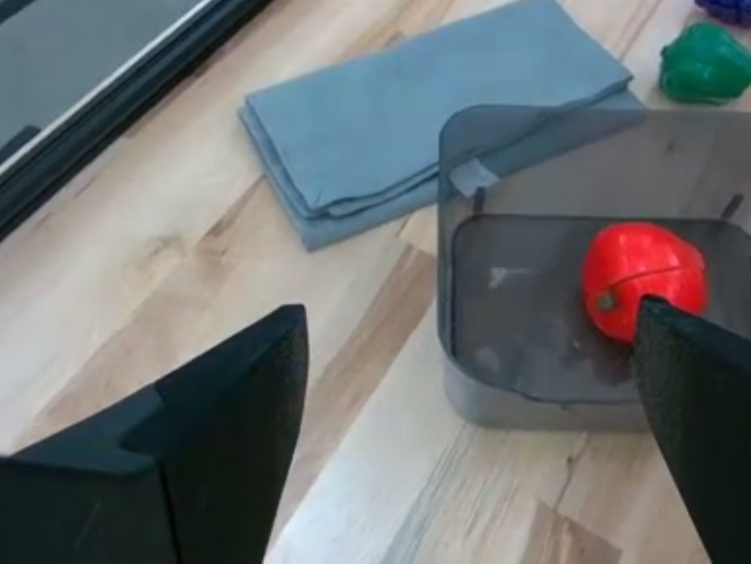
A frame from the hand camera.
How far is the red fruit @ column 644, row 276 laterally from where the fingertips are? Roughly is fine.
right: 10 cm
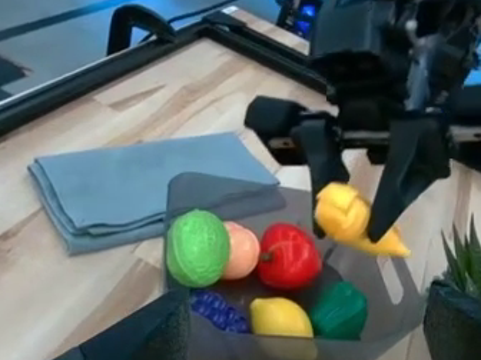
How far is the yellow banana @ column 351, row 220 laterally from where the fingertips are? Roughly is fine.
right: 4 cm
